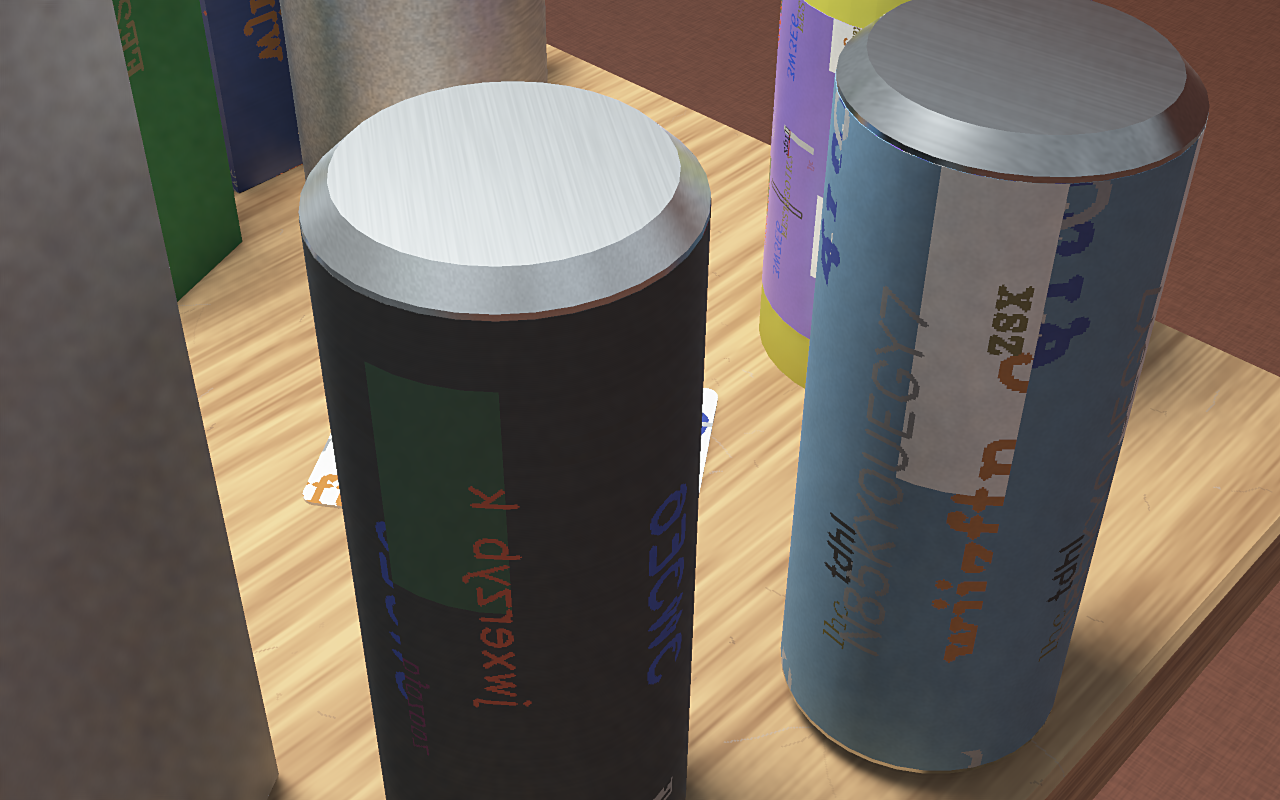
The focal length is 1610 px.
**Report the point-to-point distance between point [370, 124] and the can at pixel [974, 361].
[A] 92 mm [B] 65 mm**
A

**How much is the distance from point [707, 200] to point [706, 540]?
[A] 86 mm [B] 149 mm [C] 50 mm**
B

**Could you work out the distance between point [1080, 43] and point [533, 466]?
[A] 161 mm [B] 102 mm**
B

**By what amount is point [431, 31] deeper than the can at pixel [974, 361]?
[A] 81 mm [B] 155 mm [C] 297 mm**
B

